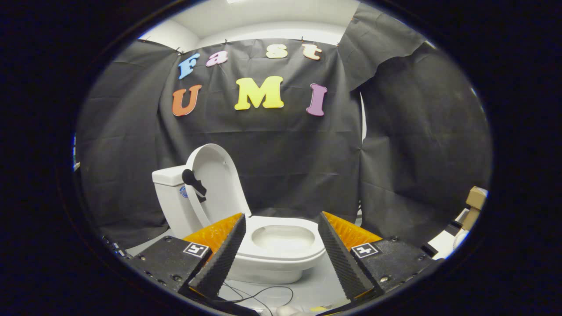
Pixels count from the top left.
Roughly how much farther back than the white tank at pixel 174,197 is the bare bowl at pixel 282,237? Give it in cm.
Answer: 31.3 cm
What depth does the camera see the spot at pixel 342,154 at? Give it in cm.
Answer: 111.1 cm
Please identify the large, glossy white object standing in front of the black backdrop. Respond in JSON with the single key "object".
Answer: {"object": "toilet"}
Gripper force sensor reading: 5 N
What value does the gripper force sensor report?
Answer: The gripper force sensor reports 5 N.
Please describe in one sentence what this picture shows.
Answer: A fisheye view shows a white toilet with its lid raised in front of black sheeting bearing colourful letters that spell "Fast UMI", with two gripper fingers in the foreground.
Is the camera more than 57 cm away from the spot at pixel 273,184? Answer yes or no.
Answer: yes
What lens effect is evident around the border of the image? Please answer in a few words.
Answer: Fisheye distortion with dark vignetting.
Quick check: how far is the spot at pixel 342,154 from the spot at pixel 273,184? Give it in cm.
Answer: 65.8 cm
